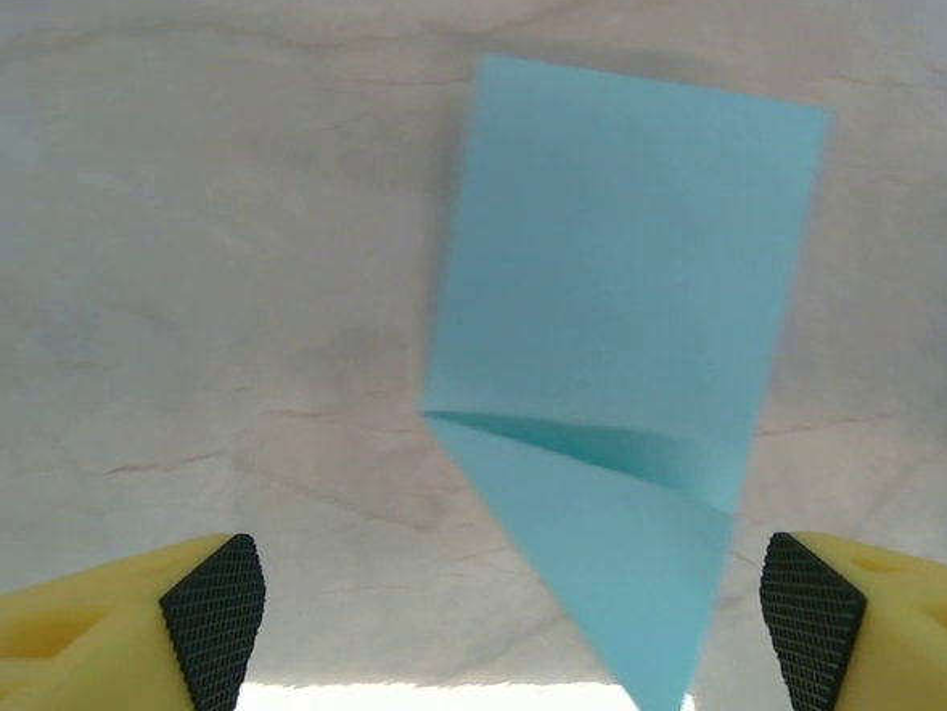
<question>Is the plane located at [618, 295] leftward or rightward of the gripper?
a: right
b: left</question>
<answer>a: right</answer>
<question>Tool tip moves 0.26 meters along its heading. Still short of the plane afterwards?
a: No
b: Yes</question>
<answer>a: No</answer>
